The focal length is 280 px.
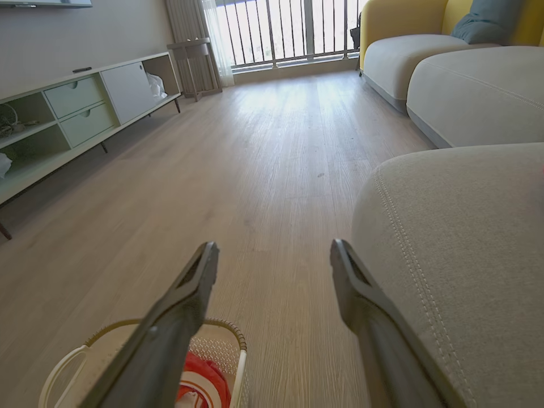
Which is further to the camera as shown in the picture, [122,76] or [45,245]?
[122,76]

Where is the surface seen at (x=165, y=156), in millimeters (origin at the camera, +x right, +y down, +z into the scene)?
(-627, -281, 1654)

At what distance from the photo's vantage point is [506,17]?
49.62 inches

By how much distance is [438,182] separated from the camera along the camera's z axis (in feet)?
1.173

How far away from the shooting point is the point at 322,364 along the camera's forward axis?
1.767 feet

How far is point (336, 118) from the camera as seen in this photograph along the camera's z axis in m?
1.764

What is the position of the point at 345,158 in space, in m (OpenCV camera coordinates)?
(0.330, -0.201, 1.263)

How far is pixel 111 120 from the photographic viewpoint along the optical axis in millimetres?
1645

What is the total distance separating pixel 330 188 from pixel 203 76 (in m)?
2.494

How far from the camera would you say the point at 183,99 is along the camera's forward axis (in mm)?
3021

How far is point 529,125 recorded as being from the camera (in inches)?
24.69

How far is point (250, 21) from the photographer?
304.7 centimetres

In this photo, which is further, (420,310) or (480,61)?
(480,61)

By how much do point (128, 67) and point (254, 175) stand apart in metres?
1.211

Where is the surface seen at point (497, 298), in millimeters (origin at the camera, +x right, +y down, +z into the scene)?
(175, 73, 213)

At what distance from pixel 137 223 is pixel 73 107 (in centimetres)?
79.4

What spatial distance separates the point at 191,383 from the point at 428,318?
1.332 ft

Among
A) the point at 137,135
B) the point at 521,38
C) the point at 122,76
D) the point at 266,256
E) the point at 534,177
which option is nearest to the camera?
the point at 534,177

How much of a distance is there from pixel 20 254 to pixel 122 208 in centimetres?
38.5

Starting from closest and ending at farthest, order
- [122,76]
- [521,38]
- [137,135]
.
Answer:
1. [521,38]
2. [122,76]
3. [137,135]

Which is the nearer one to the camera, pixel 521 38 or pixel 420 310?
pixel 420 310

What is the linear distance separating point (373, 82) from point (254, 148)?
1.114 metres

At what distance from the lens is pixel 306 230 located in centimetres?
88.5
